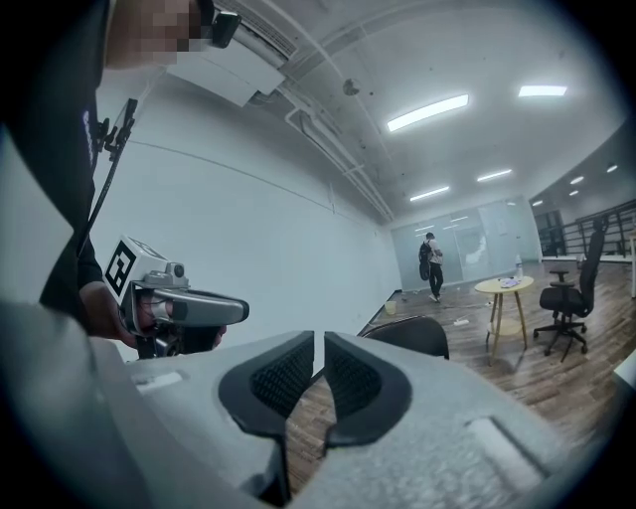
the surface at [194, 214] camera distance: 0.8 meters.
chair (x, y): [411, 335]
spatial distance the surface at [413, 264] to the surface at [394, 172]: 3.0 meters.
